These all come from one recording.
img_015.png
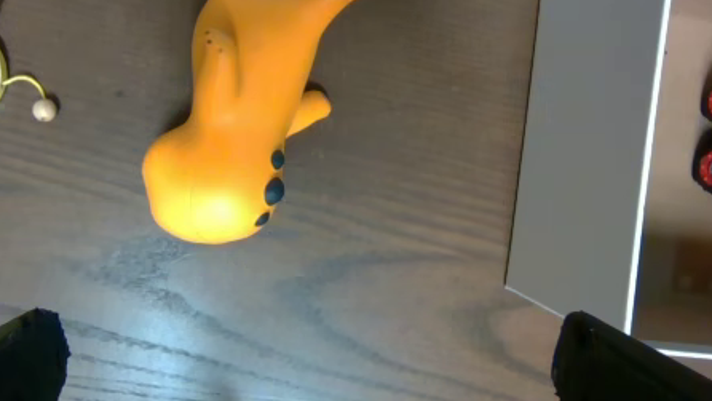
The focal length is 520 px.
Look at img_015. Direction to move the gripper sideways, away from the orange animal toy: right.
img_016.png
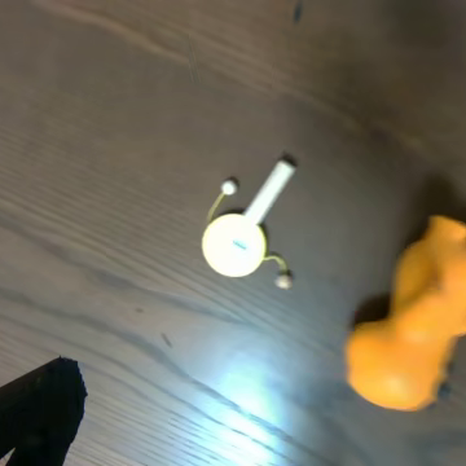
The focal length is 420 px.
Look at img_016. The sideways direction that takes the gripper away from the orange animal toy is left.
